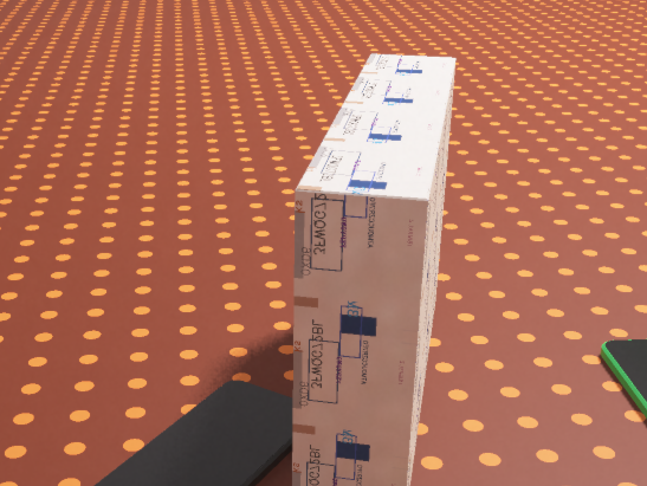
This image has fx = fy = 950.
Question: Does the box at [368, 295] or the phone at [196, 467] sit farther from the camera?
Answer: the phone

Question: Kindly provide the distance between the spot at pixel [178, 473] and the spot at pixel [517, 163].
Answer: 60.5 centimetres

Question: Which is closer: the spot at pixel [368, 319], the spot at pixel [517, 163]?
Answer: the spot at pixel [368, 319]

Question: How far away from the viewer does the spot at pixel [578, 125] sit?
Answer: 112.3 centimetres

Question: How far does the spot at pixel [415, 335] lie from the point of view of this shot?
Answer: 42.1 centimetres

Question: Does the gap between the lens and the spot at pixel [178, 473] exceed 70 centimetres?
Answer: no

